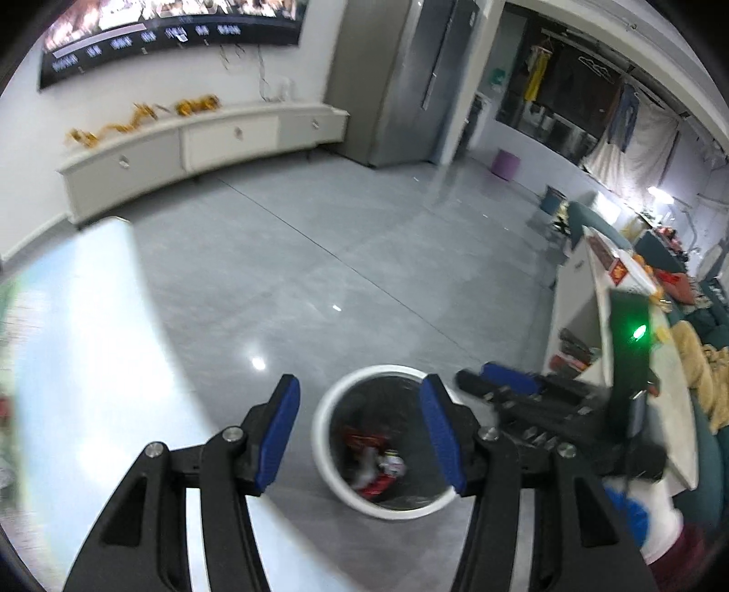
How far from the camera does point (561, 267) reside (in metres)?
1.176

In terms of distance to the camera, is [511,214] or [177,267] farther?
[511,214]

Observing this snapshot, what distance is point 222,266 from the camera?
0.884 m

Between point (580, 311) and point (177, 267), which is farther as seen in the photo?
point (177, 267)

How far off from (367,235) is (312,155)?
1.102 metres

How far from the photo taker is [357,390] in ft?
1.420

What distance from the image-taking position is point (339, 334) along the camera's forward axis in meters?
0.802

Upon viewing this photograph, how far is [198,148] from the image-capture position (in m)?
1.056

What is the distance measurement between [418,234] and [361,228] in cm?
29.0

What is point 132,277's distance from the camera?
0.695 feet

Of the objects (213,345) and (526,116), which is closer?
(213,345)

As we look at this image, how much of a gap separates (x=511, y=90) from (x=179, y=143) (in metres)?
3.873

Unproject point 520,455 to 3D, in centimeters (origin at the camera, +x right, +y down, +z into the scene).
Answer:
(5.0, 4.6, 6.8)

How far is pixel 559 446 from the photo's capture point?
6.3 cm

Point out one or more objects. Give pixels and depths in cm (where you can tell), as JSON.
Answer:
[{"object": "round glass table", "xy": [91, 364]}, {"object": "white counter", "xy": [588, 319], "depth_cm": 72.5}, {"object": "white-rimmed round trash bin", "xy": [325, 412], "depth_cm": 36.8}]

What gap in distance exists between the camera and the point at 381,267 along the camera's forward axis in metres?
1.063

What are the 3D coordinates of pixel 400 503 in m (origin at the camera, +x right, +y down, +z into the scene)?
(0.057, 0.281, 0.324)

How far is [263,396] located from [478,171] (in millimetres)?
3279
